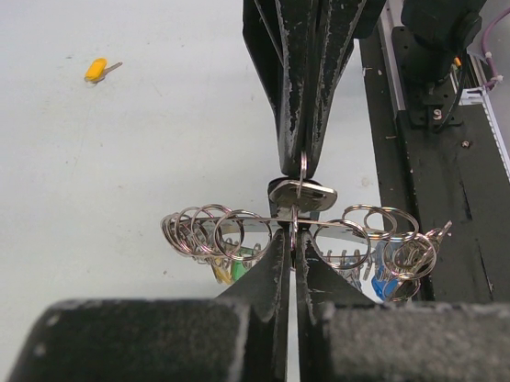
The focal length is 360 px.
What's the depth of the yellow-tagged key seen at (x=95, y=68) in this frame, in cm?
55.2 cm.
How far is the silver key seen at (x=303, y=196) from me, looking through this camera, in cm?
14.6 cm.
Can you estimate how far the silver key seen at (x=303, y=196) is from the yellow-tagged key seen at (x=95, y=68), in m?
0.551 m.
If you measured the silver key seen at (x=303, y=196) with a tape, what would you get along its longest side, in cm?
2.9 cm.
